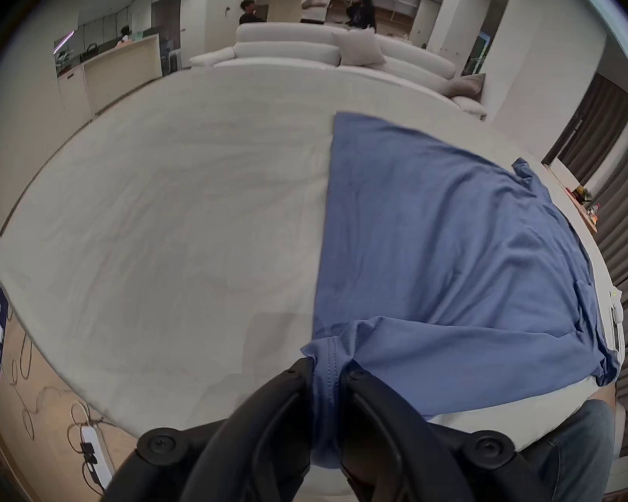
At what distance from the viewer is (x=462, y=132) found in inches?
17.40

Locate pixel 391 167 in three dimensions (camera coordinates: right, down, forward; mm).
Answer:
(100, -111, 262)

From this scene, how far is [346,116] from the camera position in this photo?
0.32 metres

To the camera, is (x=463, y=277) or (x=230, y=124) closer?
(x=463, y=277)

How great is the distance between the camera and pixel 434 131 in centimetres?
37.8

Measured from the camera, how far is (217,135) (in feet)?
0.86

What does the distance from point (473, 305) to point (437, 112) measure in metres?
0.62

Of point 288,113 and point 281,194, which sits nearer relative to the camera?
point 281,194

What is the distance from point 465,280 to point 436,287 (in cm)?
3.8

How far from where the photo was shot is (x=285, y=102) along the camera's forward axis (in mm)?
348

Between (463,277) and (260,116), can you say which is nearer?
(463,277)

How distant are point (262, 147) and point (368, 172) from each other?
0.13 m

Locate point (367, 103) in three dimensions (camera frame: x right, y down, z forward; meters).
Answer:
(0.112, -0.331, 0.405)

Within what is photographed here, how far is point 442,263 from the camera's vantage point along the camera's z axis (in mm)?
196

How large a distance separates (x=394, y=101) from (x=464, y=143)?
21.2cm

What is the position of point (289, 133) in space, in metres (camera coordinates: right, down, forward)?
(-0.035, -0.162, 0.274)

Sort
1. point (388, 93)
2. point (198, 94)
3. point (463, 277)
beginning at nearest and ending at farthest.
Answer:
point (463, 277)
point (198, 94)
point (388, 93)

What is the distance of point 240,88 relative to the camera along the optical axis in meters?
0.40

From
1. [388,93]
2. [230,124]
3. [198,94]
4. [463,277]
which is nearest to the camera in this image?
[463,277]

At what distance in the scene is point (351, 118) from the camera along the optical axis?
0.32 metres

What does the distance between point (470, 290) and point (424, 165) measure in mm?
190

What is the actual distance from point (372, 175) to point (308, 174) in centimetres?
8.0

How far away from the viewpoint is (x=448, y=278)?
19.1 cm
